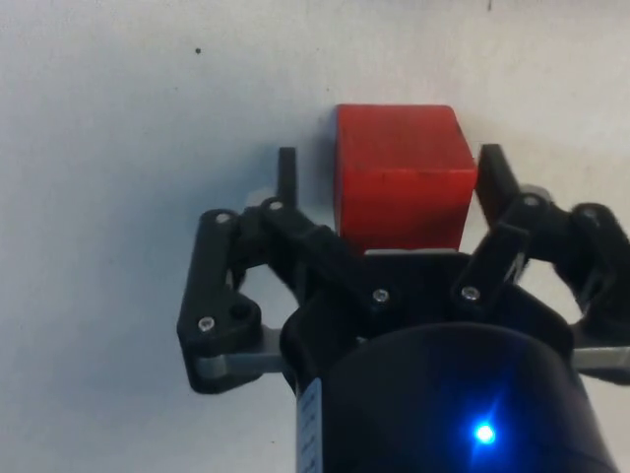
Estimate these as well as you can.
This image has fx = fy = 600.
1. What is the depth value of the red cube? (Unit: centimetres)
about 22.1 cm
